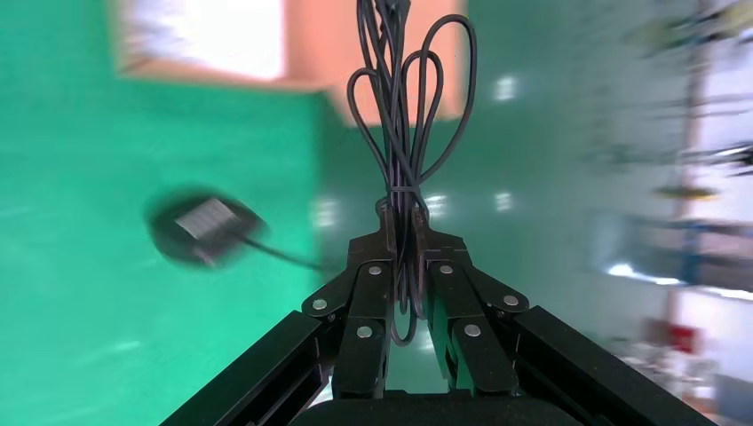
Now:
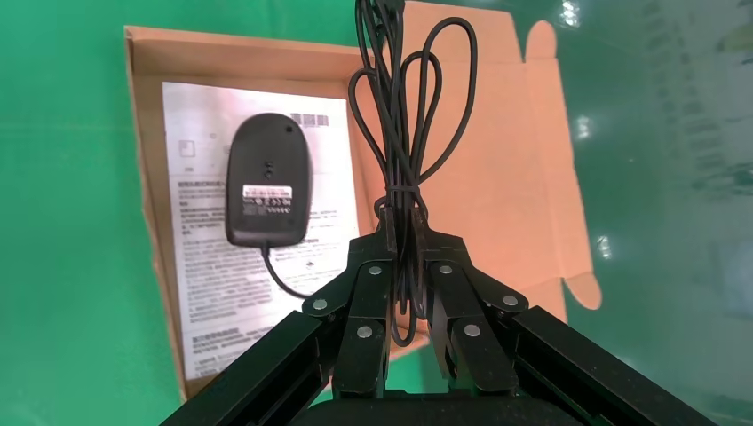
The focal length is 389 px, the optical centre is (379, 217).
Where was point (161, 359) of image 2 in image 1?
[94, 30]
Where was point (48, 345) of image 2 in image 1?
out of view
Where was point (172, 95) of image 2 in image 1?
out of view
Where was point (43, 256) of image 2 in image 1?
out of view
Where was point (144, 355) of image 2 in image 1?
[79, 19]
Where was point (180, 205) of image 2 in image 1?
out of view
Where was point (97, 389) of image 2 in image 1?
[35, 26]
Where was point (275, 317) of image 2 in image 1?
[197, 39]
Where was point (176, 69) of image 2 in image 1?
out of view
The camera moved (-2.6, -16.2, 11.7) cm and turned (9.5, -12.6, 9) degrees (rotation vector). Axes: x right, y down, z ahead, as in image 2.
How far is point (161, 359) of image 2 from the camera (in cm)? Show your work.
Same point in image 1: (94, 30)
Lens distortion: small
Corrected for the turn = (94, 30) rotated by (-9.5, 12.6, -9) degrees = (203, 153)
Parallax in y = 153 - 359 = -206 px
Pixels from centre = 153 - 217 = -64 px
Depth = (focal length · move down - pixels from centre · move ahead) / parallax = (389 · (-16.2) - (-64) · 11.7) / (-206) = (-6301.8 - (-748.8)) / (-206) = -5553 / (-206) = 27.0 cm
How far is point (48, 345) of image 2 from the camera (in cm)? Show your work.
Same point in image 1: out of view, so can't triangulate
Depth ≈ 23.2 cm
